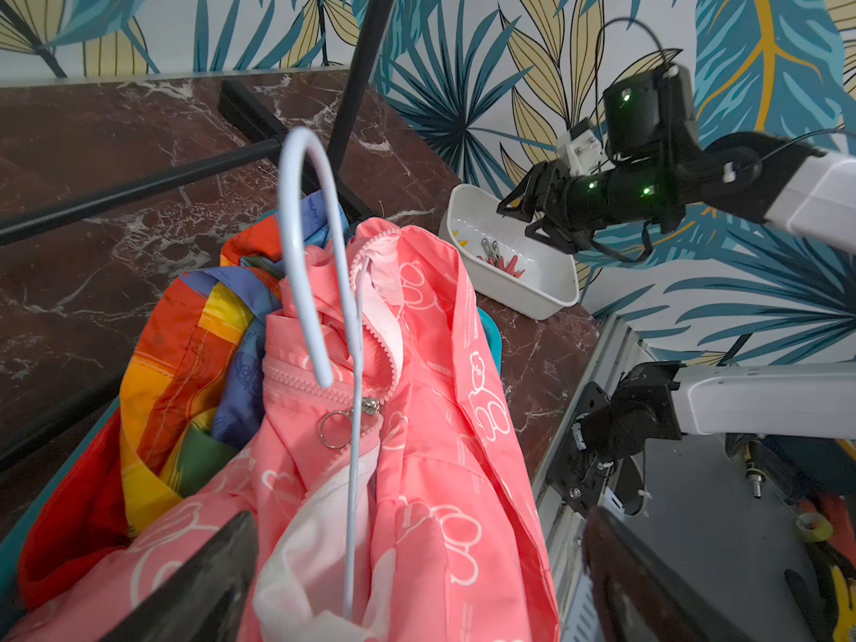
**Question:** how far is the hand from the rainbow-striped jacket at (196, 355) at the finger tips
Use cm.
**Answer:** 19.4 centimetres

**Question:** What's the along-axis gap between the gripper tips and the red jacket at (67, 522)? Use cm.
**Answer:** 5.3 centimetres

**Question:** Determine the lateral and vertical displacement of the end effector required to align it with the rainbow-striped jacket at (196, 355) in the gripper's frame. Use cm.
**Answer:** left by 14.0 centimetres, down by 3.3 centimetres

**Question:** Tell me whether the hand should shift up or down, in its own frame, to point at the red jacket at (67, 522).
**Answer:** down

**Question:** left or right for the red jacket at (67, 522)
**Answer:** left

